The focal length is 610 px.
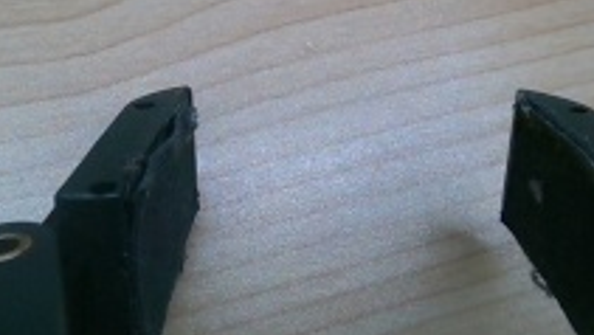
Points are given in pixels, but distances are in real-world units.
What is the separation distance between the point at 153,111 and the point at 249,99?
1.47 inches

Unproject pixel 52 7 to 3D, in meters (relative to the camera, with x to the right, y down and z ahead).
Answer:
(-0.051, -0.033, 0.124)

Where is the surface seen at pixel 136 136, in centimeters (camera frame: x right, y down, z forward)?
(-2.1, -0.4, 7.9)

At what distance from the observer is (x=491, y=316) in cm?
10.9

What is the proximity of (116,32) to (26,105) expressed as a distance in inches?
0.91

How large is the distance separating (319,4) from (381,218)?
0.050 m

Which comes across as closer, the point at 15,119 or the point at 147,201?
the point at 147,201

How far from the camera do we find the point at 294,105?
12.1 cm

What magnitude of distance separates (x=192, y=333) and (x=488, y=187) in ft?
0.200

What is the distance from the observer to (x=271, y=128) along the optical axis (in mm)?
118

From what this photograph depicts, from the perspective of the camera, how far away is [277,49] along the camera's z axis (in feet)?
0.415

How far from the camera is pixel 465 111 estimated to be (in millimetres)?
126

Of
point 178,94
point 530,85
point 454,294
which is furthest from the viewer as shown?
point 530,85

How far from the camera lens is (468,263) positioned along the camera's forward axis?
112 millimetres

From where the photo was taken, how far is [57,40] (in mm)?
121

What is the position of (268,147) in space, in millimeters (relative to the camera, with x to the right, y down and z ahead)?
(-5, -4, 117)

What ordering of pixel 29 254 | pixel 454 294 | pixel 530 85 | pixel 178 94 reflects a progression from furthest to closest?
pixel 530 85
pixel 454 294
pixel 178 94
pixel 29 254

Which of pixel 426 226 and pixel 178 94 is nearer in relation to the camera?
pixel 178 94

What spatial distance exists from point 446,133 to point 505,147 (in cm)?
1.2

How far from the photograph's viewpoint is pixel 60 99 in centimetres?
11.5

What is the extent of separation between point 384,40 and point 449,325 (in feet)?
0.195

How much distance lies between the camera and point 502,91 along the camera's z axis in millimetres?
129
